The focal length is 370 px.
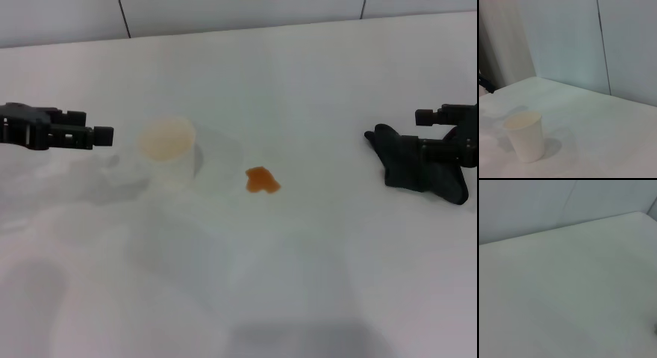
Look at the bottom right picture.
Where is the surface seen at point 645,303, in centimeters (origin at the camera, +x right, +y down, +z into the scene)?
(12.4, 5.5, 59.3)

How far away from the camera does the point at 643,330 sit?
1.741 feet

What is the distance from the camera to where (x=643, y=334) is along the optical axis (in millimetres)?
523

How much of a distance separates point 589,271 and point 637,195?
0.32 metres

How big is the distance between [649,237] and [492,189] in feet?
1.44

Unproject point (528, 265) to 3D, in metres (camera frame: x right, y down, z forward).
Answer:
(-0.056, -0.005, 0.537)

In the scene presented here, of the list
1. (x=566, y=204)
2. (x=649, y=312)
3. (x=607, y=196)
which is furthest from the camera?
(x=607, y=196)

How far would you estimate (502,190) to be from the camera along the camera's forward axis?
0.50 m

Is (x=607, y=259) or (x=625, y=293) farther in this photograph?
(x=607, y=259)

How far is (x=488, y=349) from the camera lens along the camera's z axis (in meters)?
0.39

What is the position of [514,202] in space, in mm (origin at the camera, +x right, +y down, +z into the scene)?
(-76, -94, 532)

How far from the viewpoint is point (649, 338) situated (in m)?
0.52

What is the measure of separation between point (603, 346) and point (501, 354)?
0.14m

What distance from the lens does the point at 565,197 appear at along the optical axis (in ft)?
2.04

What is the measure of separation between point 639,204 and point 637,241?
14.7 centimetres

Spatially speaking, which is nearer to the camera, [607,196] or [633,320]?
[633,320]

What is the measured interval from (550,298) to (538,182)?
0.17 m

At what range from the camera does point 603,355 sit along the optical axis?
45.3cm

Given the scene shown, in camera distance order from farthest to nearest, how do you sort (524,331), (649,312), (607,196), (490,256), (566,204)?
(607,196), (566,204), (649,312), (490,256), (524,331)

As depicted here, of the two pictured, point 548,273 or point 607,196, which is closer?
point 548,273

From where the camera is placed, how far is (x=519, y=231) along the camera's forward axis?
23.33 inches

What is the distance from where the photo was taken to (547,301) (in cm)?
49.0

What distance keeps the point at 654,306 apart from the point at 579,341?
7.61 inches
